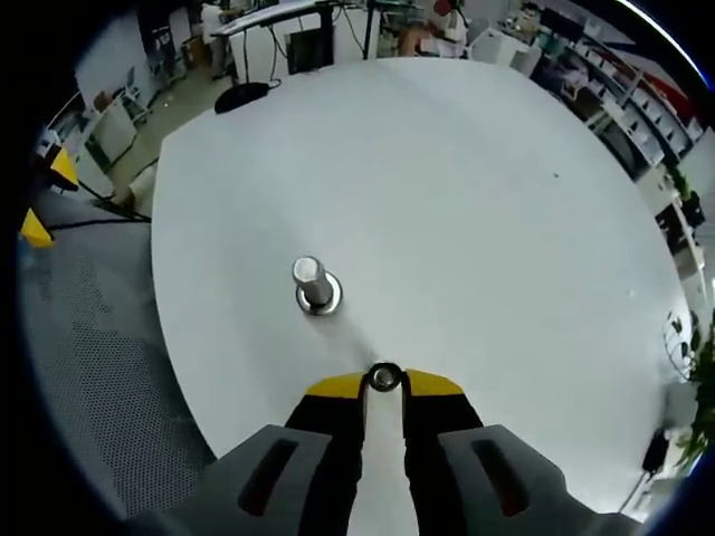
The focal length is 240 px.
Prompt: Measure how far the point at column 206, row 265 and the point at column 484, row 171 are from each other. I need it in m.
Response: 0.344 m

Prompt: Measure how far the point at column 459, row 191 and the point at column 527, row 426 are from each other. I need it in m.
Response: 0.265 m

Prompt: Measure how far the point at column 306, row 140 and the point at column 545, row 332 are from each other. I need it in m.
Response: 0.361 m

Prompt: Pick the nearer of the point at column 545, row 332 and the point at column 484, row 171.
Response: the point at column 545, row 332

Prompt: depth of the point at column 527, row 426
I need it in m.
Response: 0.156 m

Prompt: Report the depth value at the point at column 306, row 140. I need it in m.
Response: 0.266 m

